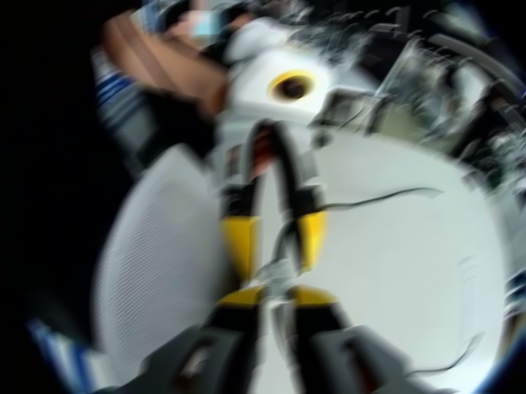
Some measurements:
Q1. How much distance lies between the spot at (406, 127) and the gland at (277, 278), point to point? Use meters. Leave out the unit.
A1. 3.130

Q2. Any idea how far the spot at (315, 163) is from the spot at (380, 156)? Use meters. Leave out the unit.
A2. 0.409

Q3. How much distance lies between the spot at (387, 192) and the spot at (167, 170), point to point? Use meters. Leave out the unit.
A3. 0.460

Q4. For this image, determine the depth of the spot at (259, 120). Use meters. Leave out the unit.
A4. 0.132

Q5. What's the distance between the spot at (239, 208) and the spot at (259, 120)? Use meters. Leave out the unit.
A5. 0.075

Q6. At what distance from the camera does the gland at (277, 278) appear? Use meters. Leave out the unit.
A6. 0.111

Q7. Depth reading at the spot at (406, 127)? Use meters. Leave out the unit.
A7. 1.957

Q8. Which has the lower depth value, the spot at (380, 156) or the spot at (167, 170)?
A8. spot at (167, 170)

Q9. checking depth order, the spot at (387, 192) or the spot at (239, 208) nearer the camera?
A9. spot at (239, 208)

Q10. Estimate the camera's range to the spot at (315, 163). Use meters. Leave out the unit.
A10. 0.143

